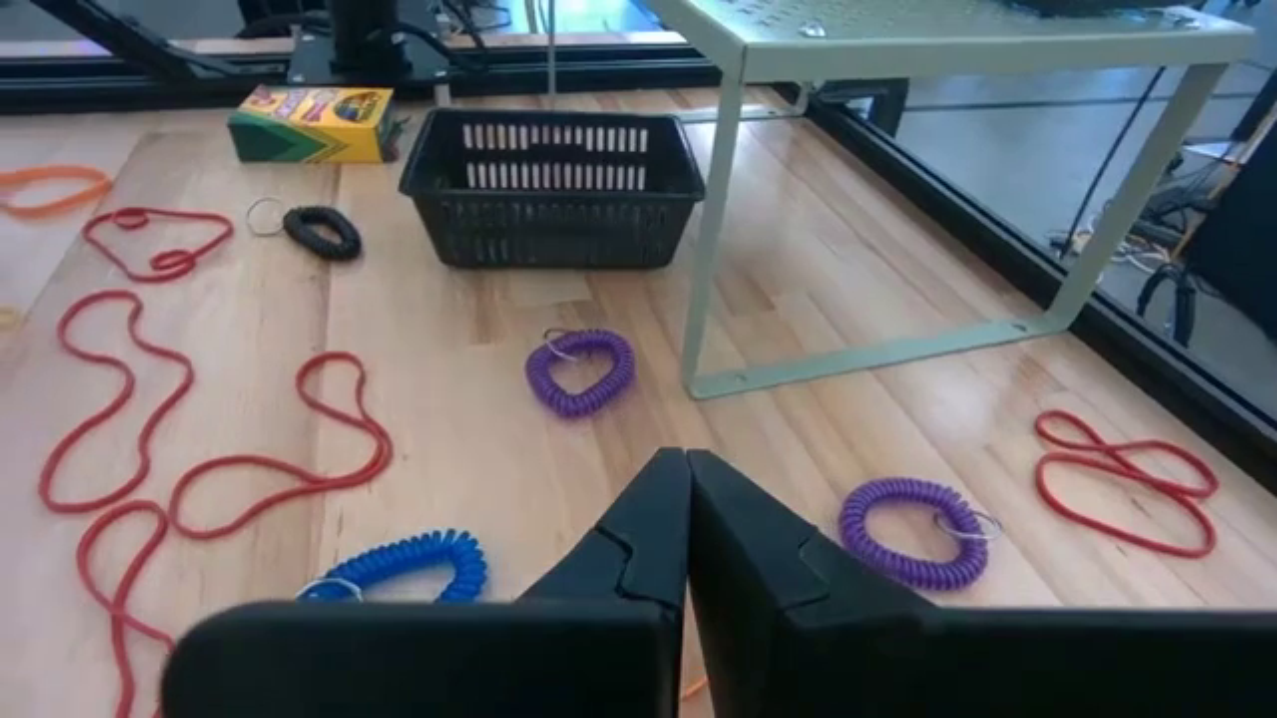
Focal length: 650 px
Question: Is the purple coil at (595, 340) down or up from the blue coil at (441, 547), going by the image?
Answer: Up.

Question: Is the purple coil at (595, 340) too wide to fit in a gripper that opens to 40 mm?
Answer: Yes.

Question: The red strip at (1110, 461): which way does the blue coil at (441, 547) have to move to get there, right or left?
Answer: Right.

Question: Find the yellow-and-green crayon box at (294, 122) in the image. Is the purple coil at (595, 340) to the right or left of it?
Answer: Right.

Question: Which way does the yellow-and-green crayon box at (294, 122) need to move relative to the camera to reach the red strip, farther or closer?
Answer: Closer.

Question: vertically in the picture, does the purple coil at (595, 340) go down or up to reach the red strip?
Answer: Down.

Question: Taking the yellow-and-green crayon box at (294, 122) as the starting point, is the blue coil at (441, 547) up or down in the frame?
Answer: Down.

